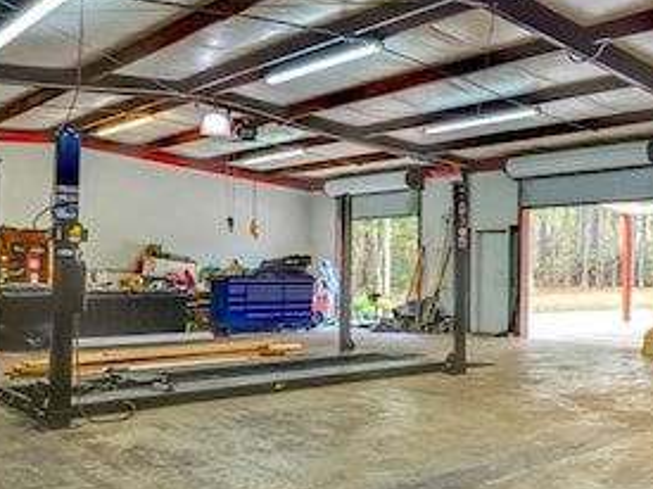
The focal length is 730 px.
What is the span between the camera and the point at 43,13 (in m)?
6.54

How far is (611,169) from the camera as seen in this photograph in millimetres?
10558

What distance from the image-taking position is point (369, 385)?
290 inches

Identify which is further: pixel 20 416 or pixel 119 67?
pixel 119 67

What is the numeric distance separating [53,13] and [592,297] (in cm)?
1481

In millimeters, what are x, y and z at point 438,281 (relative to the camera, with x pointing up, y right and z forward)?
(-684, 2093, 13397)

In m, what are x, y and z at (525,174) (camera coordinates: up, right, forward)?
(1.15, 3.28, 11.63)

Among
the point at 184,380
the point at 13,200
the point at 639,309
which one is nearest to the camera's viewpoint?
the point at 184,380

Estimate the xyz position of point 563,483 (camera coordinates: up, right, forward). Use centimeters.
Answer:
(-132, 130, 382)

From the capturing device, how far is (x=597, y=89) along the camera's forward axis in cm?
798

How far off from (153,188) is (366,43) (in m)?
8.56

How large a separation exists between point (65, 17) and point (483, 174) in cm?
776

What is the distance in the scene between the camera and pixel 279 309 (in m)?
13.4

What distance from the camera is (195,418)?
599 centimetres

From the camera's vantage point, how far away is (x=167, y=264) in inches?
572

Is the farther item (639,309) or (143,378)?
(639,309)

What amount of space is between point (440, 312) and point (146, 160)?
613 centimetres

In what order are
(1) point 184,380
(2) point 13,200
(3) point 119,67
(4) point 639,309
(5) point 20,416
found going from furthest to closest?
(4) point 639,309 > (2) point 13,200 > (3) point 119,67 > (1) point 184,380 > (5) point 20,416

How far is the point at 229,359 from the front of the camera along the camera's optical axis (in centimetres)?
897

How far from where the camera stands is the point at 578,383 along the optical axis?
23.5 ft

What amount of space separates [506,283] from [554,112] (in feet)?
13.5

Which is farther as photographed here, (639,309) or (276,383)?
(639,309)

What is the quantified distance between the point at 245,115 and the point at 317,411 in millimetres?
5896
